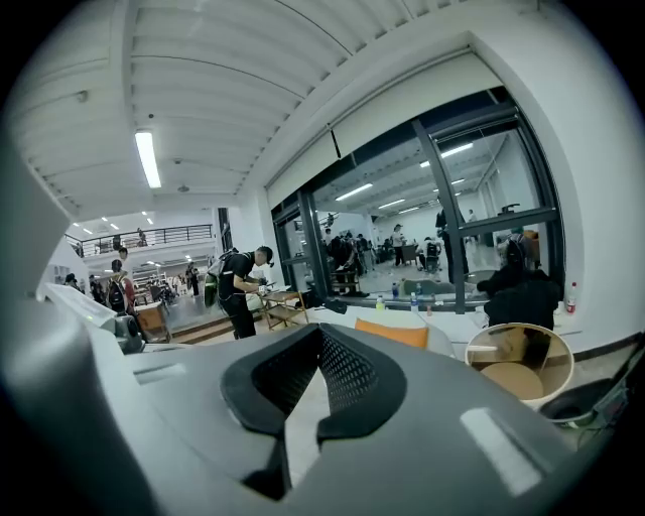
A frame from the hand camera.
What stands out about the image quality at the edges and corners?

Fisheye distortion with dark corners.

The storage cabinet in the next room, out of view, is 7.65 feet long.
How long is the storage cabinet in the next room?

The storage cabinet is 7.65 feet long.

What's the depth to the point seen at x=392, y=334?

0.90 m

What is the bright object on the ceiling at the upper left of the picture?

It is a long white strip light.

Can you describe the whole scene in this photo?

A wide, distorted view shows a large white indoor space with a ribbed ceiling, strip lights and large dark-framed glass panels. A person in a black cap and dark clothes stands looking down near a small wooden stand, and another in dark clothing is by the glass on the right. More people are scattered in the background.

From where this photo was taken, how far away is the point at x=262, y=181?

2.54 m

